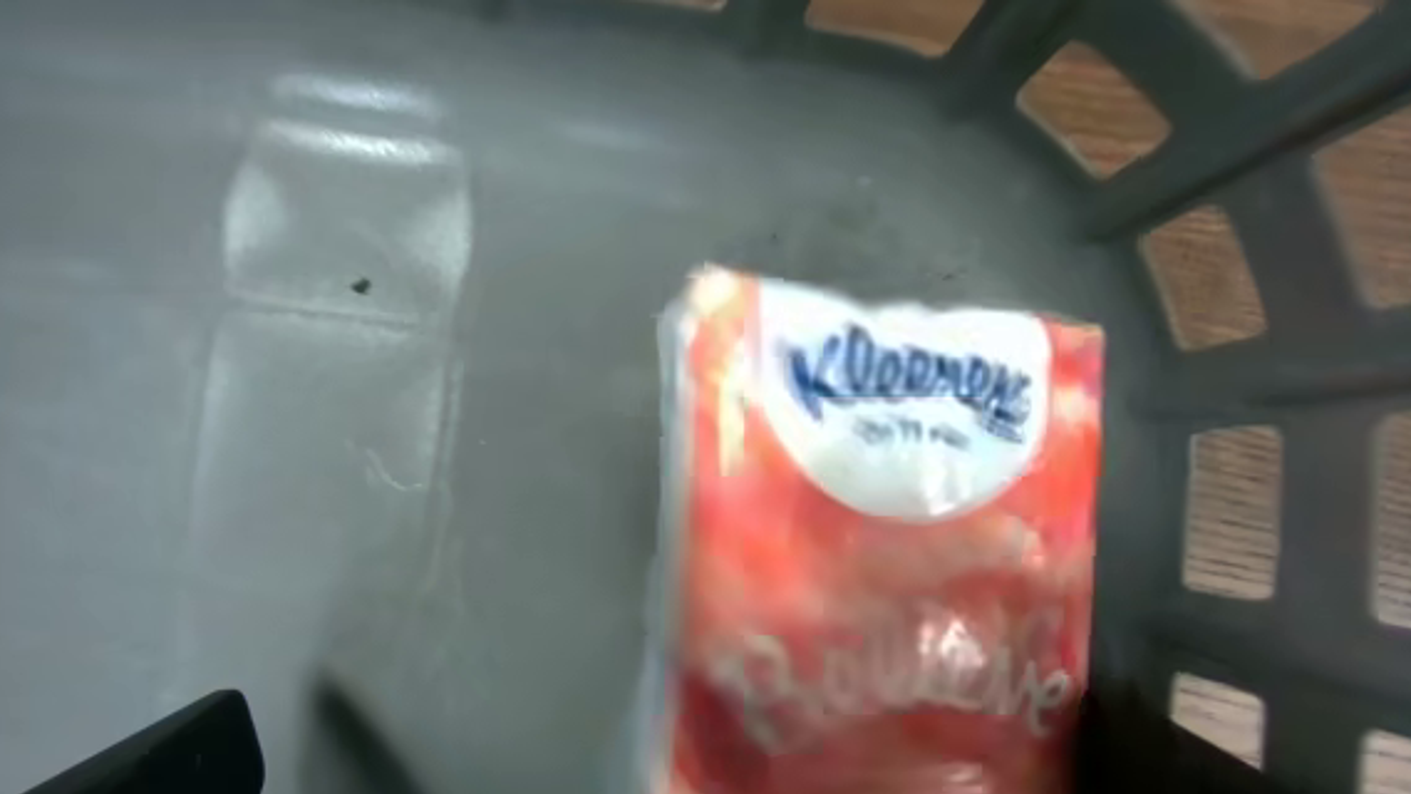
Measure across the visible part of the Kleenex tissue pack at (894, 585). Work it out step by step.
Actual size ≈ 4.7 cm
Edges: (663, 578), (1091, 592)
Size in the image = sqrt((1091 - 663)^2 + (592 - 578)^2) = 428 px
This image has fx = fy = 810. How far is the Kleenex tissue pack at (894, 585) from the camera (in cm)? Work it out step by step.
Depth = focal length * actual size / size in the image = 810 * 4.7 / 428 = 8.9 cm
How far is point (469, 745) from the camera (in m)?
0.11
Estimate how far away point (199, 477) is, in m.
0.11
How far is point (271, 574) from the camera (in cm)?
11.1
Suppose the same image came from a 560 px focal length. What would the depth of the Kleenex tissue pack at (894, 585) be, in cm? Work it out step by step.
Depth = focal length * actual size / size in the image = 560 * 4.7 / 428 = 6.1 cm
